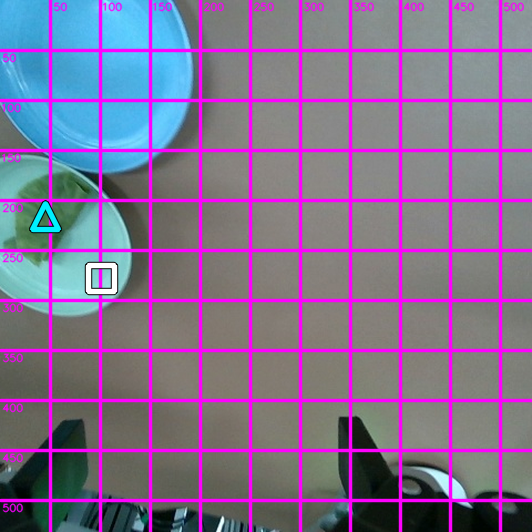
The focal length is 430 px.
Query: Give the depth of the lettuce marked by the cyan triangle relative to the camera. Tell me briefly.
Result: 46.8 cm from the camera.
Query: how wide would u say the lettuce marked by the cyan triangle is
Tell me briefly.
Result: I'd say 6.4 cm.
